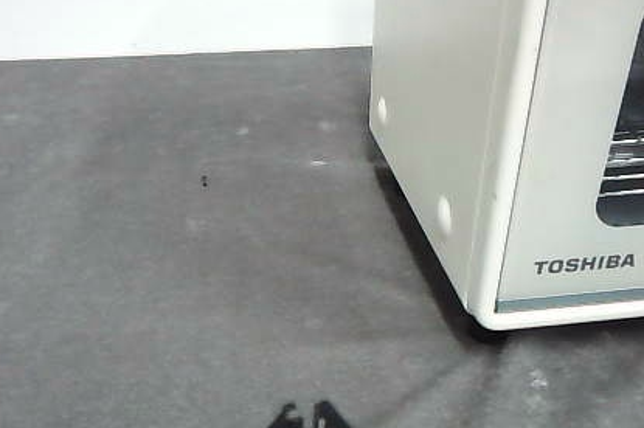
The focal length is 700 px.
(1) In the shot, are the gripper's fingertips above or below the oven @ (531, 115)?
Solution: In the shot, the gripper's fingertips are below the oven @ (531, 115).
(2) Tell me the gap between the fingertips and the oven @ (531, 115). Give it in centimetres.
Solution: Looks like 14.7 cm.
